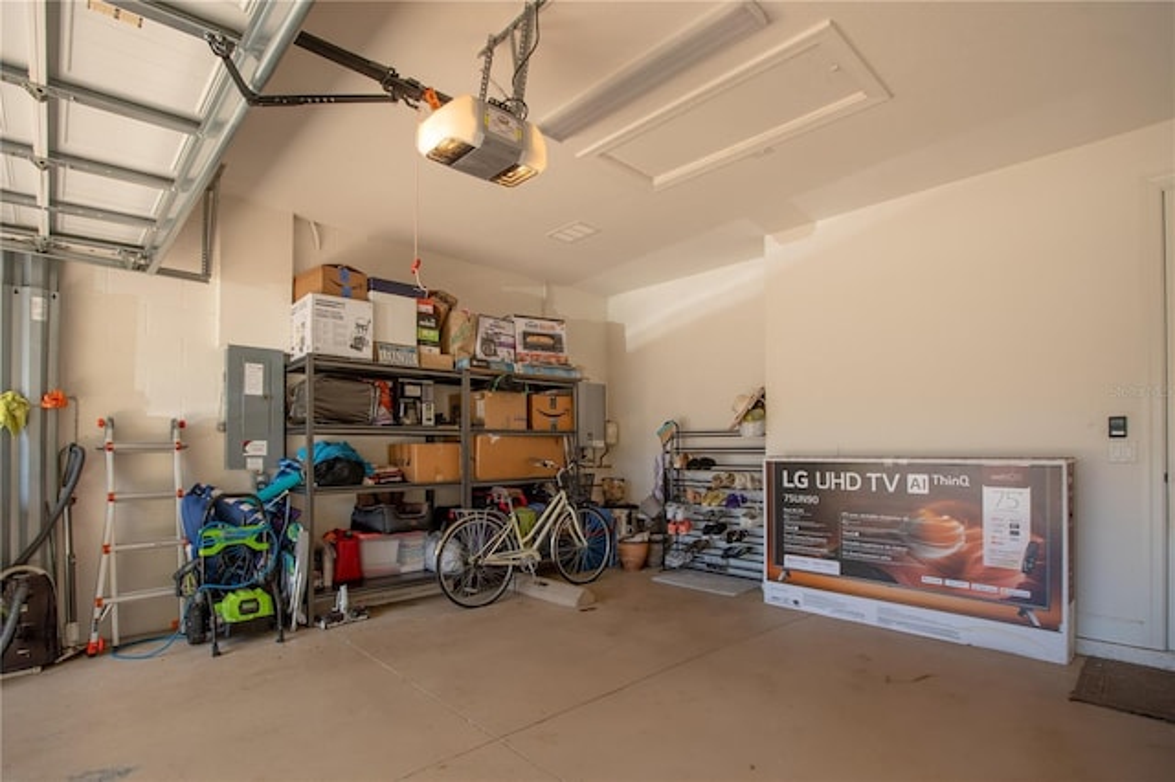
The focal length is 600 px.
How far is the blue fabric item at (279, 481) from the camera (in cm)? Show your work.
Edges: (298, 460), (264, 504)
Actual span: about 36.8 cm
Span in pixels = sqrt((298 - 264)^2 + (504 - 460)^2) = 56 px
Distance = focal length * actual span / span in pixels = 600 * 36.8 / 56 = 394.3 cm
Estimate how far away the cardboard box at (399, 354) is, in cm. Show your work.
Edges: (373, 353), (419, 357)
Actual span: about 34.8 cm
Span in pixels = sqrt((419 - 373)^2 + (357 - 353)^2) = 46 px
Distance = focal length * actual span / span in pixels = 600 * 34.8 / 46 = 453.9 cm
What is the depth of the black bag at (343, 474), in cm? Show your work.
Edges: (313, 472), (366, 472)
Actual span: about 37.2 cm
Span in pixels = 366 - 313 = 53 px
Distance = focal length * actual span / span in pixels = 600 * 37.2 / 53 = 421.1 cm
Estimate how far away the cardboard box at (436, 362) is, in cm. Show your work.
Edges: (418, 359), (454, 362)
Actual span: about 28.8 cm
Span in pixels = sqrt((454 - 418)^2 + (362 - 359)^2) = 36 px
Distance = focal length * actual span / span in pixels = 600 * 28.8 / 36 = 480.0 cm
